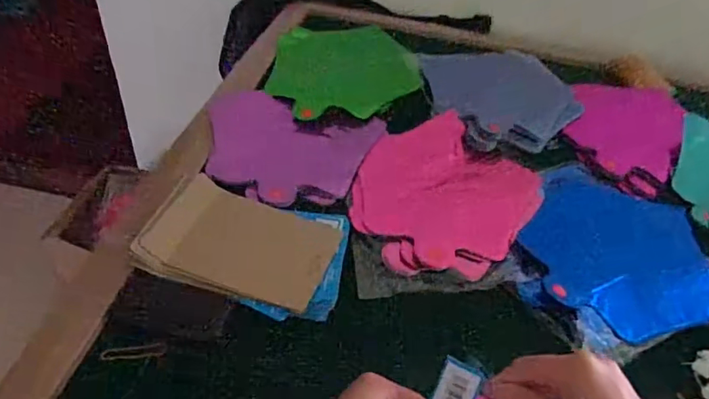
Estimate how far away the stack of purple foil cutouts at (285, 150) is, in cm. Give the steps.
Endpoints: (210, 109), (373, 146)
Physical size ≈ 21.4 cm
Apparent size = √((373 - 210)² + (146 - 109)²) = 167 px
Focal length ≈ 520 px
Distance from the camera = focal length · physical size / apparent size = 520 · 21.4 / 167 = 66.6 cm
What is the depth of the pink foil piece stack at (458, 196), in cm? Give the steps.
Endpoints: (369, 151), (506, 255)
Physical size ≈ 21.1 cm
Apparent size = √((506 - 369)² + (255 - 151)²) = 172 px
Distance from the camera = focal length · physical size / apparent size = 520 · 21.1 / 172 = 63.8 cm
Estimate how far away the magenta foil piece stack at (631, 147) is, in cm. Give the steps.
Endpoints: (562, 132), (682, 132)
Physical size ≈ 18.3 cm
Apparent size = 682 - 562 = 120 px
Distance from the camera = focal length · physical size / apparent size = 520 · 18.3 / 120 = 79.3 cm
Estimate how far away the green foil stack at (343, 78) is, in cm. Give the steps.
Endpoints: (264, 84), (423, 81)
Physical size ≈ 24.6 cm
Apparent size = √((423 - 264)² + (84 - 81)²) = 159 px
Distance from the camera = focal length · physical size / apparent size = 520 · 24.6 / 159 = 80.5 cm
